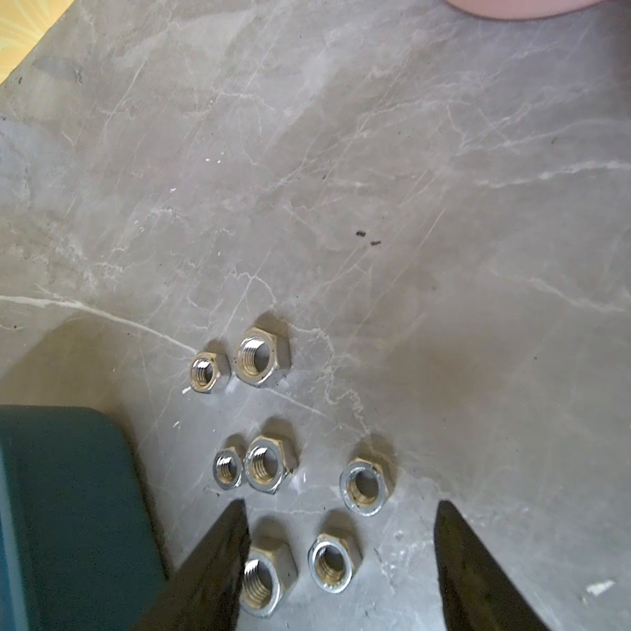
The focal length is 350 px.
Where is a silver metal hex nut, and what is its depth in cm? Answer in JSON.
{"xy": [332, 557], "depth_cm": 14.6}
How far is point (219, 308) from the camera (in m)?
0.192
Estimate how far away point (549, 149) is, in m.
0.141
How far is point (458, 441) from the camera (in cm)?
13.7
